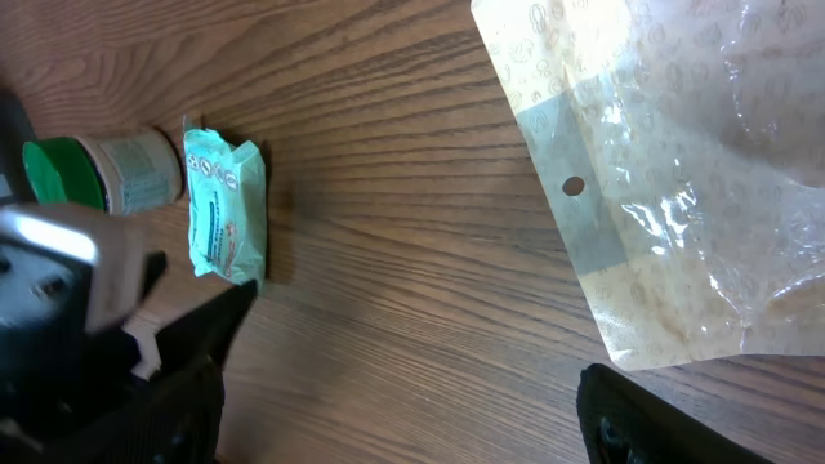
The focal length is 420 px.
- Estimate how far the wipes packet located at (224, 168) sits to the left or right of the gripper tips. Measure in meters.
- left by 0.124 meters
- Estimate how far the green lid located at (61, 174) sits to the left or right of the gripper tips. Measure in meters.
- left by 0.237 meters
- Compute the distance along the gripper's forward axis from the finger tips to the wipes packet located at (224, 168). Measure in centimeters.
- 19.7 centimeters
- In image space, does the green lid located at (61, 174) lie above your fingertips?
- yes
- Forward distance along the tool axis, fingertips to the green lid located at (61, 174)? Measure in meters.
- 0.197 meters
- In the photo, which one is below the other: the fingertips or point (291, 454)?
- point (291, 454)
